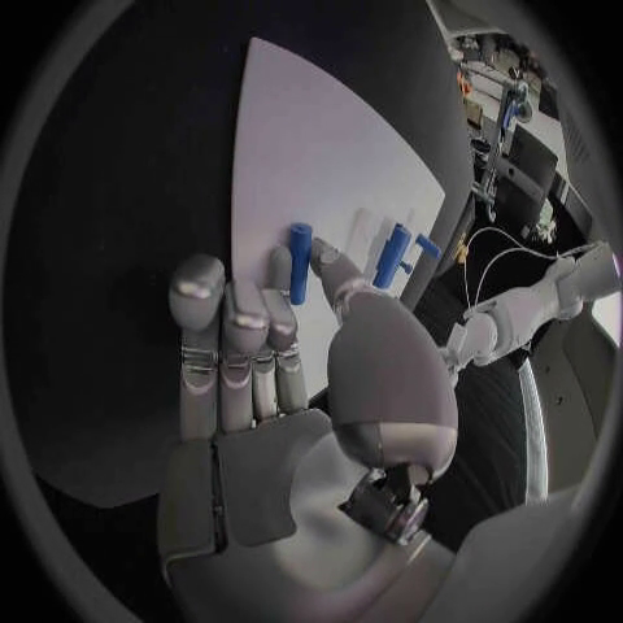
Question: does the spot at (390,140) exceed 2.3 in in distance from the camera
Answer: Yes

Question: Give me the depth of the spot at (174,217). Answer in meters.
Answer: 0.068 m

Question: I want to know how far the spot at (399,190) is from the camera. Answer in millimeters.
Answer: 158 mm

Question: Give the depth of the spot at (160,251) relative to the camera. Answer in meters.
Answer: 0.071 m

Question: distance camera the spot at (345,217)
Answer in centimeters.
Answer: 13.7 cm

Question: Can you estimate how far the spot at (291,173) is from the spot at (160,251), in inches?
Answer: 3.2 in

